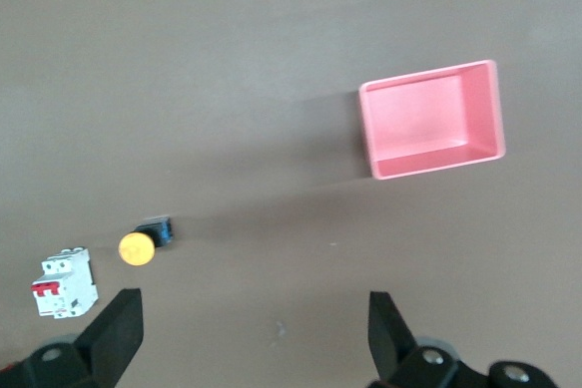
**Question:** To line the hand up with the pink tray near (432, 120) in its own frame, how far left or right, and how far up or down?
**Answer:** right 20.1 centimeters; up 7.3 centimeters

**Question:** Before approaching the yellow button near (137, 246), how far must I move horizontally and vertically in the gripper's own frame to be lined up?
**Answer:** left 15.5 centimeters; down 7.0 centimeters

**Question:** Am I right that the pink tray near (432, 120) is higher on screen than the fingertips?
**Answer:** yes

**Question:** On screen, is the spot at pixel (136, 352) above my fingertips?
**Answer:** no

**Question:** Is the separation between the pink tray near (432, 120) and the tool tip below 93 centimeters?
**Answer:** yes

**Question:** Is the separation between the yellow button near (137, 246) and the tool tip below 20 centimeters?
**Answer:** no

